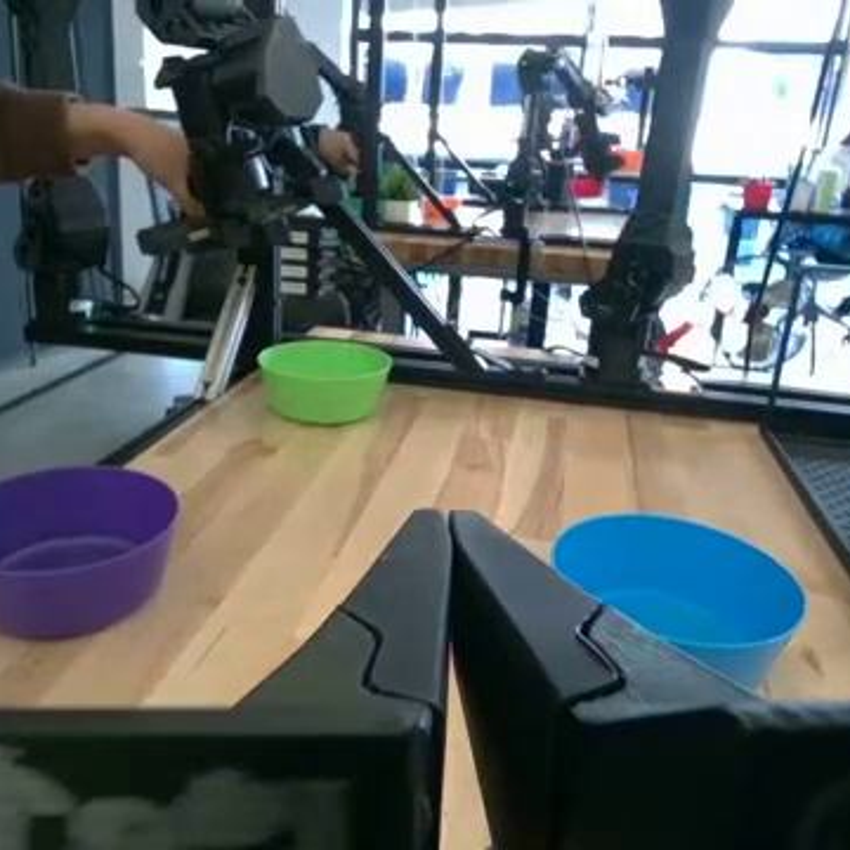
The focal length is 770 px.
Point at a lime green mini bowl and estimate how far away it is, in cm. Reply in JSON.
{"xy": [317, 390], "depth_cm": 65.0}
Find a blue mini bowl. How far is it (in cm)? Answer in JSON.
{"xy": [702, 589], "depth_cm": 41.6}
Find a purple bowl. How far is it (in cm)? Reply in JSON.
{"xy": [55, 539], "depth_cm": 44.9}
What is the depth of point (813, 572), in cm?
47.0
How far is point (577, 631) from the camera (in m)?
0.07
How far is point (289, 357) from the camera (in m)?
0.73
